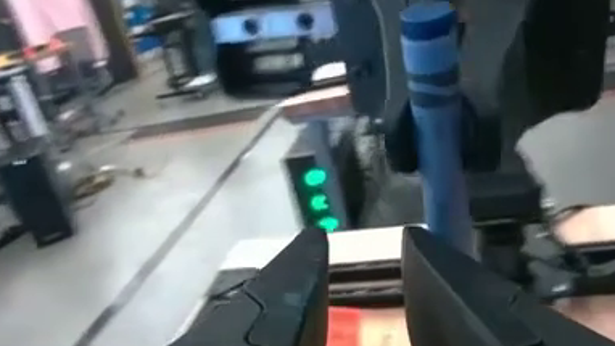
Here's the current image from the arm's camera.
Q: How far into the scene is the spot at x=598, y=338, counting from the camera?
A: About 6.1 centimeters
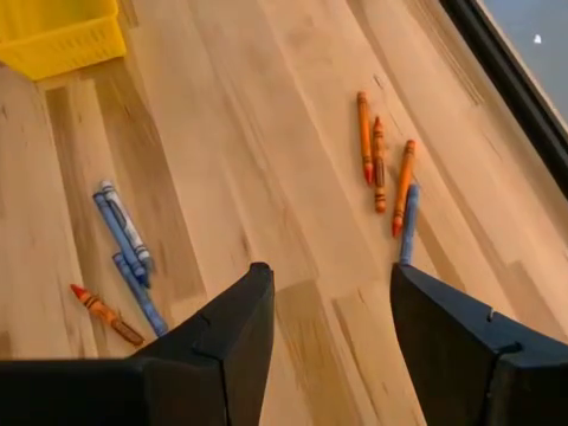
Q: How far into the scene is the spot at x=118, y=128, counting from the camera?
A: About 35.1 centimeters
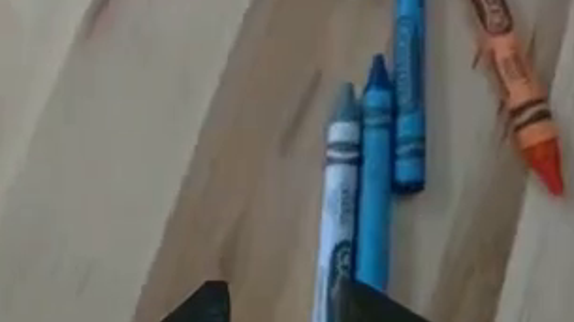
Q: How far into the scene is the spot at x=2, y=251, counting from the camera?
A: About 15.6 centimeters
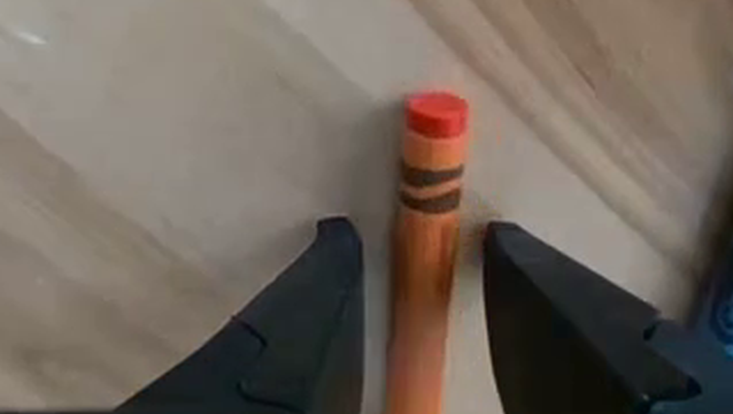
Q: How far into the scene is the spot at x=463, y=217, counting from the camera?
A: About 10.7 centimeters
